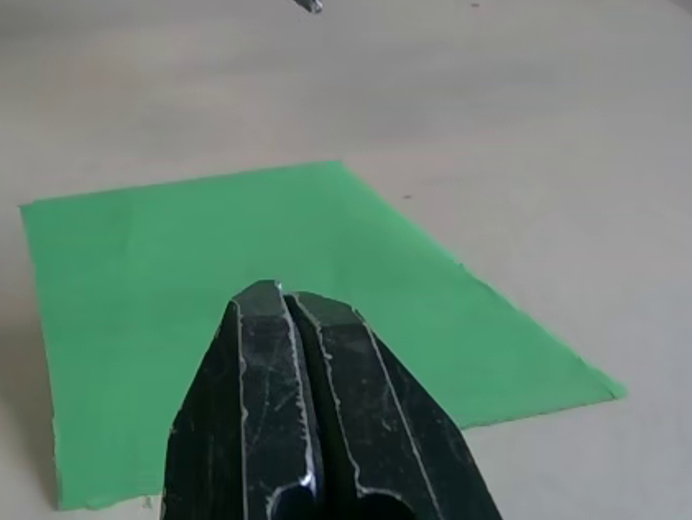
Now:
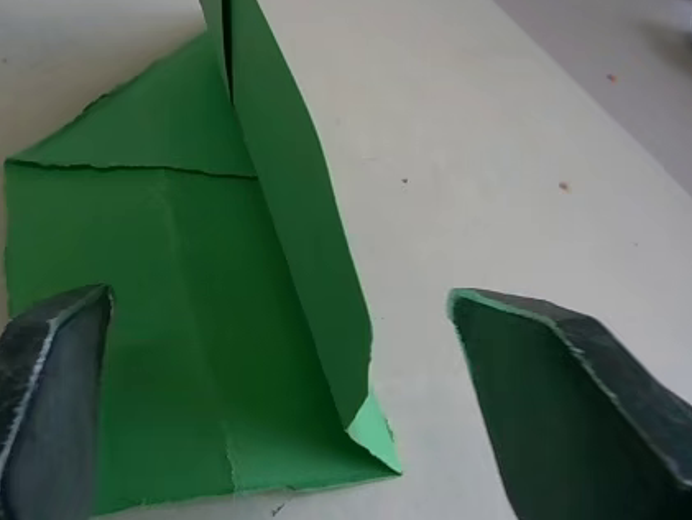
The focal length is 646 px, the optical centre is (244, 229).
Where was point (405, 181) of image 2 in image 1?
out of view
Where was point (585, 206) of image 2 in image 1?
out of view
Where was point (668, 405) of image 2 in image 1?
on the gripper
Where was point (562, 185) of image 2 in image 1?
out of view
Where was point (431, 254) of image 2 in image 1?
out of view
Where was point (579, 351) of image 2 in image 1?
on the gripper
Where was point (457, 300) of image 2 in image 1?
on the gripper
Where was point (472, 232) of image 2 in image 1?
out of view
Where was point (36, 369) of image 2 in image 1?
on the gripper
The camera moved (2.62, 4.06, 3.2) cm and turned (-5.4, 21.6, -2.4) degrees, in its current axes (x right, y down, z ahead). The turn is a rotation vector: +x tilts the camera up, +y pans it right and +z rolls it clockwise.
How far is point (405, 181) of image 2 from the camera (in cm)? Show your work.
In image 1: out of view, so can't triangulate
Estimated depth ≈ 17.9 cm
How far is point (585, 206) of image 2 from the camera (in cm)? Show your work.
In image 1: out of view, so can't triangulate
Estimated depth ≈ 20.2 cm
